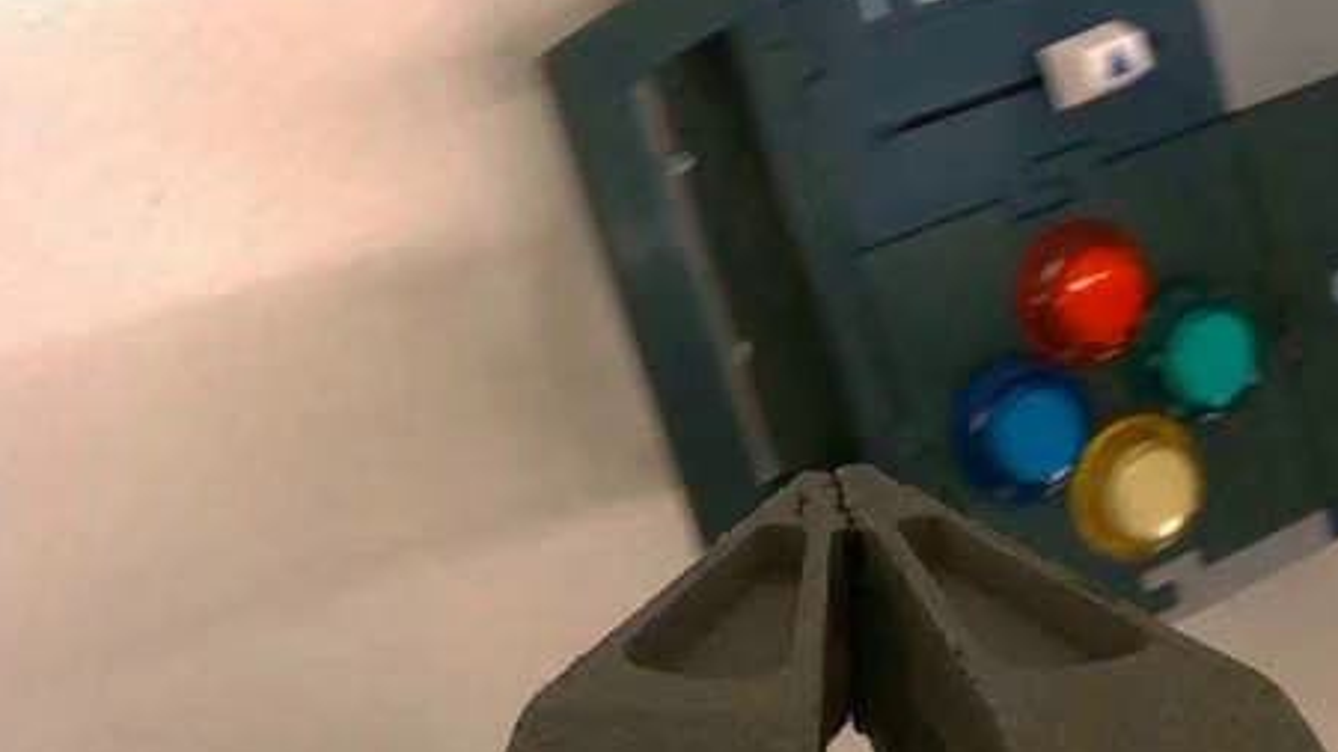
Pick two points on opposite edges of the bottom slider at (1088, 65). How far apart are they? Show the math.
True size ~ 2.3 cm
Edges: (1045, 83), (1150, 41)
Apparent size = sqrt((1150 - 1045)**2 + (83 - 41)**2) = 113 px
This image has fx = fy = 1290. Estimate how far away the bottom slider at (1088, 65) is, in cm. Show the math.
Distance from the camera = focal length * true size / apparent size = 1290 * 2.3 / 113 = 26.3 cm
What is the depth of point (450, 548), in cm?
33.1
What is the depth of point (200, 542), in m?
0.312
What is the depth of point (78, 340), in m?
0.300
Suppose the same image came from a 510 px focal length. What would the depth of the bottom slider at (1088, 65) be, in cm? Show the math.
Distance from the camera = focal length * true size / apparent size = 510 * 2.3 / 113 = 10.4 cm
